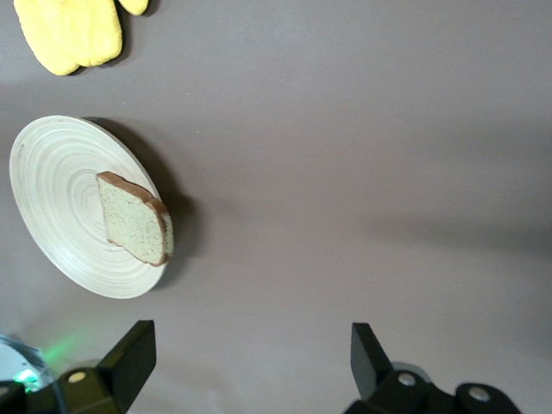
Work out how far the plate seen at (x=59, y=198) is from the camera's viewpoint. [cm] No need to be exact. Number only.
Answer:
54
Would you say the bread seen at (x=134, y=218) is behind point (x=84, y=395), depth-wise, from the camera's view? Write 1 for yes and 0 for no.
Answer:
1
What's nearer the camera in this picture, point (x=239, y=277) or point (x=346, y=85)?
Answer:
point (x=346, y=85)
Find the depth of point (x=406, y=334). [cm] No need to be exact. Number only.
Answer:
43
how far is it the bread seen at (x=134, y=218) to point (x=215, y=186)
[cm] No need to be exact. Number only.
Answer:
12
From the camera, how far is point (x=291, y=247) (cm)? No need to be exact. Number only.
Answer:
44
